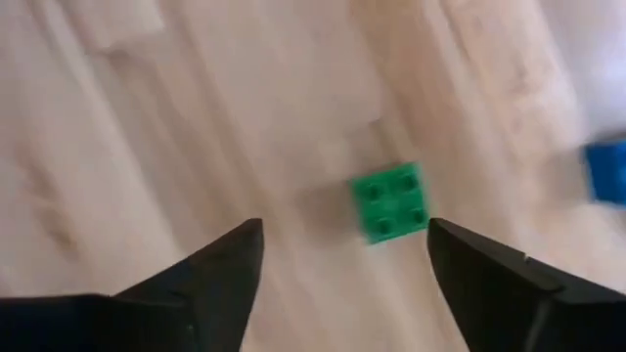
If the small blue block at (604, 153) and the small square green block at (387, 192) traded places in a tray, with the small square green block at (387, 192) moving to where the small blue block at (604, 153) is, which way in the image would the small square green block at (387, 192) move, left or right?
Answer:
right
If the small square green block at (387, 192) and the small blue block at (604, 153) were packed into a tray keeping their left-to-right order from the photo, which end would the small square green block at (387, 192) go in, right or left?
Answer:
left
